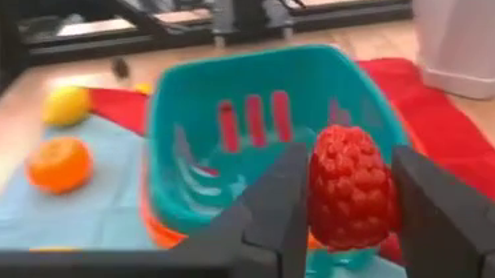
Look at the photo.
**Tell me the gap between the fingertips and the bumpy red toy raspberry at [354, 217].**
approx 17 millimetres

